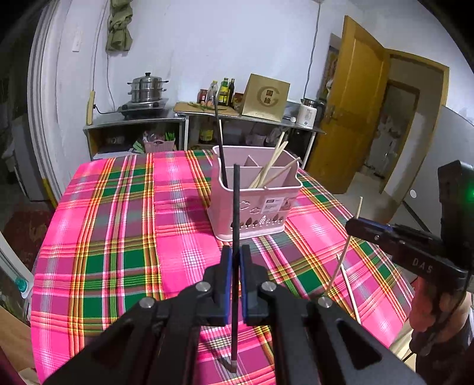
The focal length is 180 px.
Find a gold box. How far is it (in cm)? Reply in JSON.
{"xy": [265, 95], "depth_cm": 107.0}
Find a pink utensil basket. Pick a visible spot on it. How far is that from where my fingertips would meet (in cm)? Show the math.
Where the fingertips would meet: at (234, 250), depth ≈ 13.1 cm
Pink utensil basket: at (265, 207), depth ≈ 30.5 cm
Ahead = object depth − fingertip depth = 30.5 − 13.1 = 17.4 cm
Right of the fingertips ≈ 5.3 cm
Down from the fingertips ≈ -2.7 cm
Distance = √(ahead² + right² + down²) = √(17.4² + 5.3² + (-2.7)²) = 18.4 cm
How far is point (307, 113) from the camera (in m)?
1.201
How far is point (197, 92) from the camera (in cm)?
133.7
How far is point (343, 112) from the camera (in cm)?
130.4
